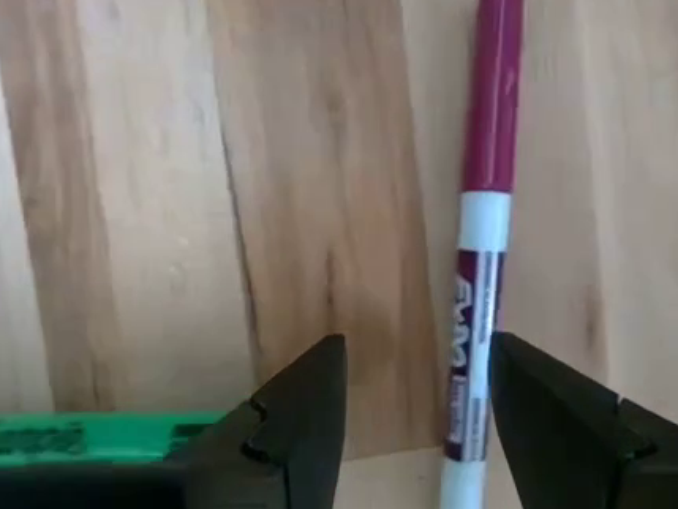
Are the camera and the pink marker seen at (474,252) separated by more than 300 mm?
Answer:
No
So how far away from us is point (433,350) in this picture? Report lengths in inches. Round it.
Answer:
5
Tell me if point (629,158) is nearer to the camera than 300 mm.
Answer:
Yes
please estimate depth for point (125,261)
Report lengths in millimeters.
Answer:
119
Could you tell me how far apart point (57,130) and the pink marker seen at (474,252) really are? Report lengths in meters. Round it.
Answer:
0.10
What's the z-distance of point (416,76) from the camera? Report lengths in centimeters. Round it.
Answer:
12
